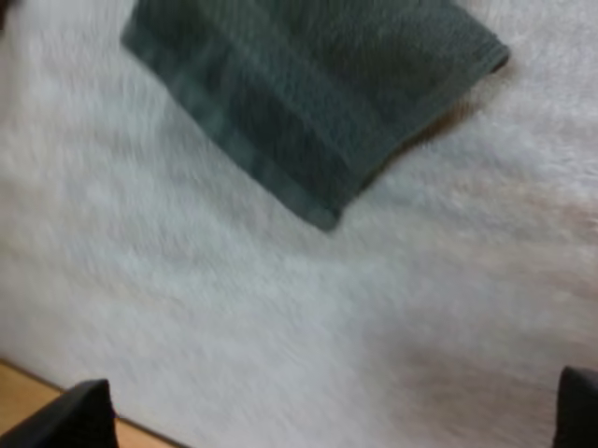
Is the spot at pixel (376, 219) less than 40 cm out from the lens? Yes.
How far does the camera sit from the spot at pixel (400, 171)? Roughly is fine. 29 cm.
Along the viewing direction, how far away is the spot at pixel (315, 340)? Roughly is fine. 30 cm.
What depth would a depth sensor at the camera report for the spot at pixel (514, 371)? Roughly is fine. 27 cm.
